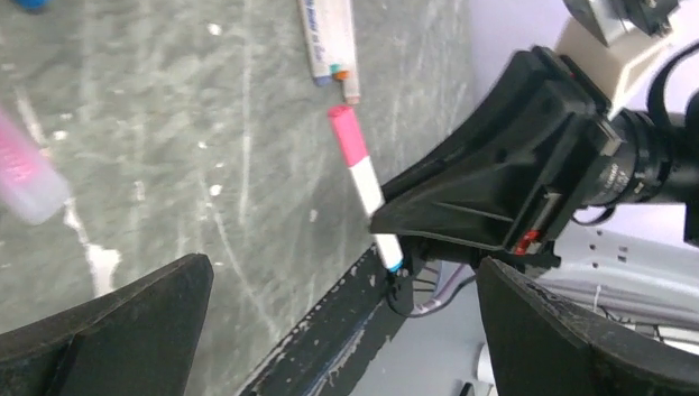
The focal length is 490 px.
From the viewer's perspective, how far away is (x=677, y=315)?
62.9 centimetres

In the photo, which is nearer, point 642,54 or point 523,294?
point 523,294

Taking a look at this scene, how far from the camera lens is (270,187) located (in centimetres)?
34.4

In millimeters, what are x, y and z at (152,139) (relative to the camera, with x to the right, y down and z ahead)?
(-104, -31, 258)

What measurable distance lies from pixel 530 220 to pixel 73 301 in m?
0.232

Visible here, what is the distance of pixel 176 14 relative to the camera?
0.265 m

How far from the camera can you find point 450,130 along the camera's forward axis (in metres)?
0.649

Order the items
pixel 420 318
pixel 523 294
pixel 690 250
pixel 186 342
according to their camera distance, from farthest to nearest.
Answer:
pixel 420 318 > pixel 690 250 > pixel 186 342 > pixel 523 294

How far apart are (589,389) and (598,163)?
0.597ft

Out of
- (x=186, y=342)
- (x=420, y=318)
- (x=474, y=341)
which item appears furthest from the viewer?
(x=474, y=341)

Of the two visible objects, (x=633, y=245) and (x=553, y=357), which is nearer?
(x=553, y=357)

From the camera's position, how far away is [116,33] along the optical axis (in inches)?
9.29

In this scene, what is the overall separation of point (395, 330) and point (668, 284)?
27.8 centimetres

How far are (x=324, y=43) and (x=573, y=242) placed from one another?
31.3 cm

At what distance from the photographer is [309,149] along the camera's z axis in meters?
0.379

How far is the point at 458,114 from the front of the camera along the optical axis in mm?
668

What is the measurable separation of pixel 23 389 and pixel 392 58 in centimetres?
45.7

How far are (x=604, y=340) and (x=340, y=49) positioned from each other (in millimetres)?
338

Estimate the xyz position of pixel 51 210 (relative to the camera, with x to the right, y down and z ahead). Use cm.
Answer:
(-12.4, 0.5, 20.4)

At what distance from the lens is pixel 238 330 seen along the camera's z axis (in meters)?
0.325

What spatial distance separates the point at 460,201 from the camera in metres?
0.263

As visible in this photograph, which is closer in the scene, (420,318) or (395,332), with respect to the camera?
(395,332)

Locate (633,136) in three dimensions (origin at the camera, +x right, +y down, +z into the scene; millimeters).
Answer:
(153, -33, 256)
